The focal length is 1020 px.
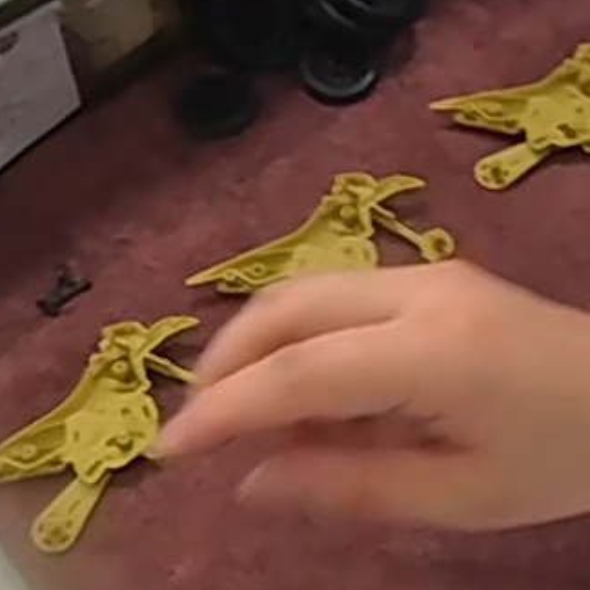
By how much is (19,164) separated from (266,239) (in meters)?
0.12

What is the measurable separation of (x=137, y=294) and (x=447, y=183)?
0.483 feet

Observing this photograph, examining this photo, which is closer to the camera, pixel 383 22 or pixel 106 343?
pixel 106 343

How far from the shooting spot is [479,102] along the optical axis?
0.47m

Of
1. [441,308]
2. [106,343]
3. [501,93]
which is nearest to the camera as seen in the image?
[441,308]

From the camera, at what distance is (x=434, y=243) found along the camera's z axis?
441mm

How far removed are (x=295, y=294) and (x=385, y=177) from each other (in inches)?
7.78

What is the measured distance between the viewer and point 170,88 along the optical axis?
1.619 feet

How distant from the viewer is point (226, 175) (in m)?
0.47

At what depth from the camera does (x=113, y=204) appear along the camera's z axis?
1.531 ft

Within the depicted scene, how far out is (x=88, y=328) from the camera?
1.405 ft

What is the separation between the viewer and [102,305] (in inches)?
17.12

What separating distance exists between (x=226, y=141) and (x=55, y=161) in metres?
0.08

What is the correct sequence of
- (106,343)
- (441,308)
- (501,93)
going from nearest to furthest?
(441,308) < (106,343) < (501,93)

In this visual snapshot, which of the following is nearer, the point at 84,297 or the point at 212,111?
the point at 84,297

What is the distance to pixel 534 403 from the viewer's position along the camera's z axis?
0.25m

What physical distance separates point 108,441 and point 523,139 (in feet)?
0.75

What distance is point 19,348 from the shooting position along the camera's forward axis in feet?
1.41

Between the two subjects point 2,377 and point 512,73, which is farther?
point 512,73

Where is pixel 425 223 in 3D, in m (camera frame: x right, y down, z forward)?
(0.058, -0.032, 0.457)

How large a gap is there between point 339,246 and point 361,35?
11.0 cm

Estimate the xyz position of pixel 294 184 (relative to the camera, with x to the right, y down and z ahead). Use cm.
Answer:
(0.0, -5.0, 46.9)

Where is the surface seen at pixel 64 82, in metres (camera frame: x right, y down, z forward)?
(-0.102, -0.094, 0.462)
